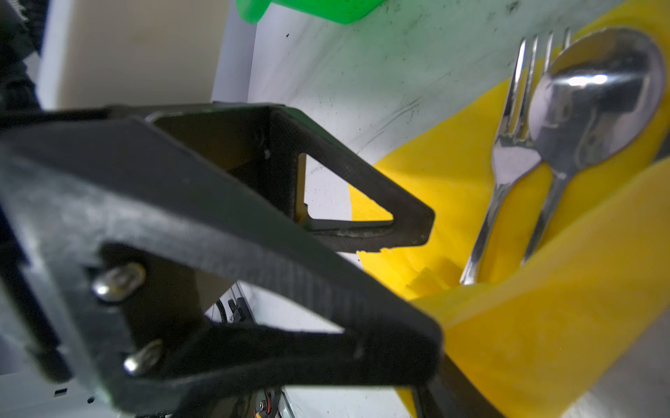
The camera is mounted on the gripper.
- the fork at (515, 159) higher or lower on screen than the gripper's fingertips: higher
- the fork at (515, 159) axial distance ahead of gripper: 5.0 centimetres
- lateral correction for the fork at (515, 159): right
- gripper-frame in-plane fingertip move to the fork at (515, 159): right 9.3 centimetres, up 5.3 centimetres
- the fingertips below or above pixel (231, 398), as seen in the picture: above
